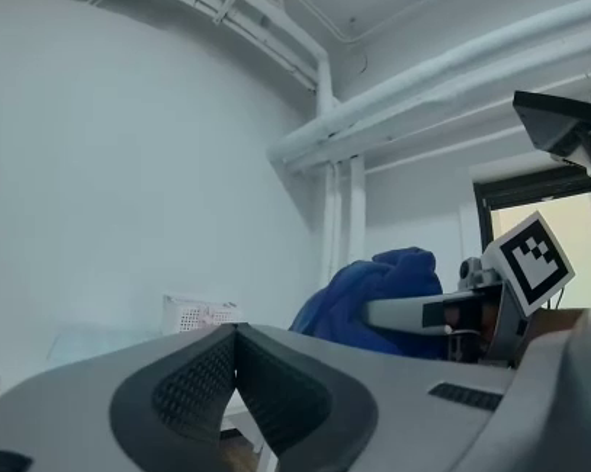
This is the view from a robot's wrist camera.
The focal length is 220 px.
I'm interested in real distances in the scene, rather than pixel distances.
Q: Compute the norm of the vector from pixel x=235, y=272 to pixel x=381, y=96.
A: 122 centimeters.
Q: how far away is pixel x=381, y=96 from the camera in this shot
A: 94 centimeters.
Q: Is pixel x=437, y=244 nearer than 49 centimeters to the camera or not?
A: Nope.
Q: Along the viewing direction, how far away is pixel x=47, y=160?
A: 53 centimeters.
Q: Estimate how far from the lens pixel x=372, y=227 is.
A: 144 centimeters.
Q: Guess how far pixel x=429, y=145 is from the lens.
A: 125 centimeters.
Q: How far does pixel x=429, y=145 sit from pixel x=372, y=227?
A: 61 centimeters.
